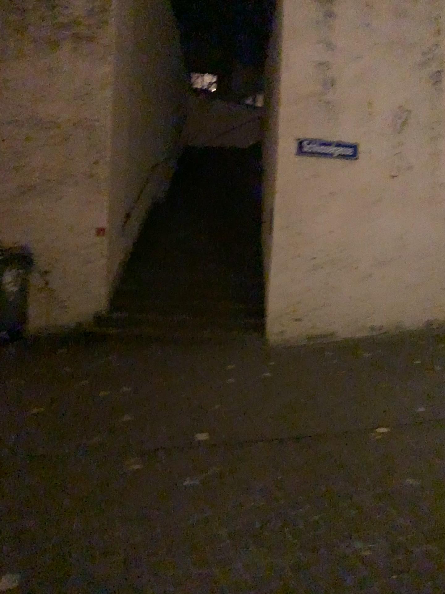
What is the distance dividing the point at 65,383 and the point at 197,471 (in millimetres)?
2299

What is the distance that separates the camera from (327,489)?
2.95 metres

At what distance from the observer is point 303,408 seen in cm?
442

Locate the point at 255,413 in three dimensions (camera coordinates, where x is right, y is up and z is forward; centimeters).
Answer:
(29, -107, 429)

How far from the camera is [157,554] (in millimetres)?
2318

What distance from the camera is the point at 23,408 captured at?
4.33 m

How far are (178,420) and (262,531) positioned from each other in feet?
5.63

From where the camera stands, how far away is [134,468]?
3.22 meters

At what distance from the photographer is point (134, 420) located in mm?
4098

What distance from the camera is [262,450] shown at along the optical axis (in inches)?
139

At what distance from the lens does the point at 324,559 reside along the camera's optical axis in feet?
7.50

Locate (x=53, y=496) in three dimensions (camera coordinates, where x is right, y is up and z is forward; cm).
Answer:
(-97, -119, 284)

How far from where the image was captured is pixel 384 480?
10.1 feet

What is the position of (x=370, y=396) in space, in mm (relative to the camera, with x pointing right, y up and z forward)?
(1419, -1009, 4680)

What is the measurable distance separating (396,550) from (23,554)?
177 centimetres
